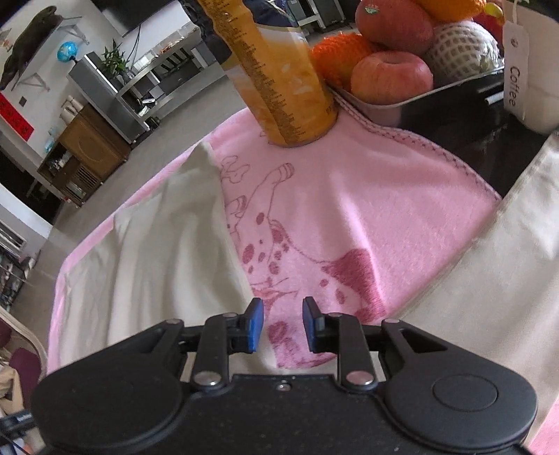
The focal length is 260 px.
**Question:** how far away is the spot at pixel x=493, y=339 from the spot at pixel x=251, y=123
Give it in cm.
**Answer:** 36.1 cm

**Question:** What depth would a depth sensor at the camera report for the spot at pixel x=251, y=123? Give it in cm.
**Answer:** 33.6 cm

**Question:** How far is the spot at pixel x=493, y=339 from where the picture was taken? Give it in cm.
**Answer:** 10.7 cm

